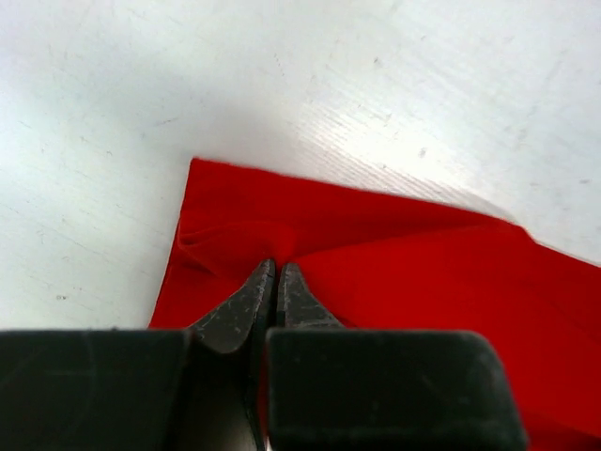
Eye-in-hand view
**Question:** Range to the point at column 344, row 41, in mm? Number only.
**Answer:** 226

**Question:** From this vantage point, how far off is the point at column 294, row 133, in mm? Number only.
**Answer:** 238

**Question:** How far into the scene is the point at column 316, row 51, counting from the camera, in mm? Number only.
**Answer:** 227

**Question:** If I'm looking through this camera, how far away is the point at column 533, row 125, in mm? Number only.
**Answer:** 239

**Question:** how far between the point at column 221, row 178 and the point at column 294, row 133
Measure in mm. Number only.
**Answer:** 56

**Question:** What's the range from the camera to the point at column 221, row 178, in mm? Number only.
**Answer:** 241

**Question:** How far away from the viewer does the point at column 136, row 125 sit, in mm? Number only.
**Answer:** 236

